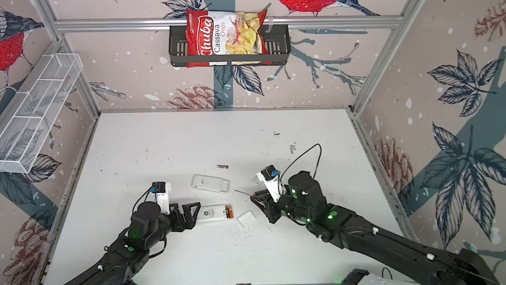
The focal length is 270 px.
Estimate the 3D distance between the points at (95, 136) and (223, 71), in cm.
60.6
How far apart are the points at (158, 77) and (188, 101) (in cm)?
18.1
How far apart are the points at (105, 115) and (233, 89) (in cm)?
59.3
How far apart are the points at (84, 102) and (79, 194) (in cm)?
42.4
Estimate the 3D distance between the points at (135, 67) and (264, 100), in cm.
58.5
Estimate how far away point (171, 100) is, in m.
1.24
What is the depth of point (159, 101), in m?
1.25
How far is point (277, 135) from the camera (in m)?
1.15
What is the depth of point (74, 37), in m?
1.01
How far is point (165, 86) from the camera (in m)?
1.20
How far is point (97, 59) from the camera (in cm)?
108.7
